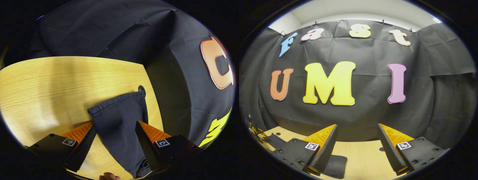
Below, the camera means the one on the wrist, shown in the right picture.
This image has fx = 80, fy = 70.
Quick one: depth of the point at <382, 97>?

0.513 metres

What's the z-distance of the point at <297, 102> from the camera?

0.465 metres

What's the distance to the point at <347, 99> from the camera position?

0.494 metres

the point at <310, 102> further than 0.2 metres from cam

yep

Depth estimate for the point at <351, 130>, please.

0.511 metres

